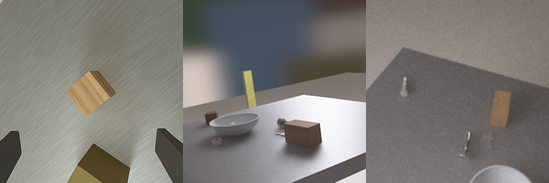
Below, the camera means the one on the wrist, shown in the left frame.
Give me the range from the camera to pixel (138, 76). Use a full sentence. Answer: Pixel (138, 76) appears at a camera distance of 147 mm.
If I'm looking through this camera, how far away is the cube located at (90, 92)? Use a full sentence. Answer: The photo places the cube located at (90, 92) at a depth of 134 mm.
How much distance separates the camera from pixel (42, 75)? Use a full sentence. Answer: From where the picture was taken, pixel (42, 75) is about 176 mm away.
Find the distance between pixel (10, 38) and the camera. Use a full sentence. Answer: The estimated depth of pixel (10, 38) from the camera is 182 mm.
Compare the depth of pixel (4, 96) and pixel (153, 43); which is closer to the camera? Use a full sentence. Answer: In the comparison between pixel (4, 96) and pixel (153, 43), the closer to the camera is pixel (153, 43).
